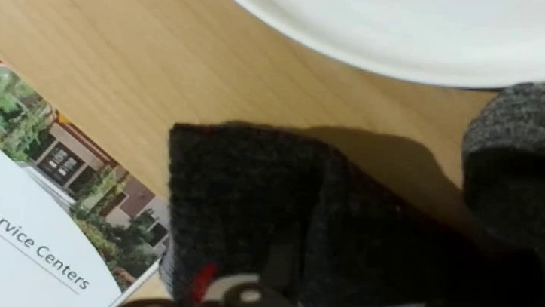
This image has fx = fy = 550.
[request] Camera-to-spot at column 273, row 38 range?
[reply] 19.9 centimeters
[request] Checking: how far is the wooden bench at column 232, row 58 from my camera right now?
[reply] 20.2 centimeters
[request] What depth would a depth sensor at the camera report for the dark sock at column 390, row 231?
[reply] 17.9 centimeters
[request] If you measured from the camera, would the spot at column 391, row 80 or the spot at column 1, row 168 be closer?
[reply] the spot at column 391, row 80
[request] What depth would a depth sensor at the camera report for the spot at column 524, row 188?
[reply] 16.6 centimeters
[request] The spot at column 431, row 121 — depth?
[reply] 20.6 centimeters
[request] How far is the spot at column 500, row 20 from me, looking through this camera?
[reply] 18.6 centimeters
